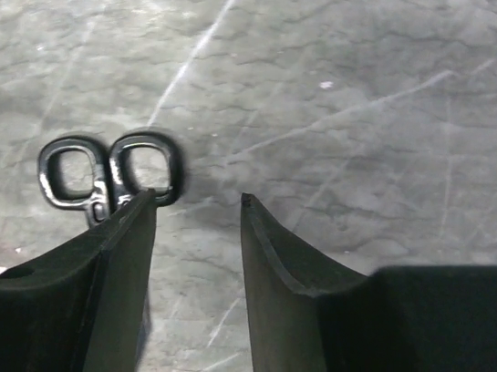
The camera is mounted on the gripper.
Operator: can u tell if the scissors near <105, 171> is left or right of gripper
Tell me briefly.
Robot: Confirmed: left.
Operator: Robot, how far forward along the approach axis is the scissors near <105, 171> from your fingertips? Tell me briefly.
Robot: The scissors near <105, 171> are 2.2 cm ahead.
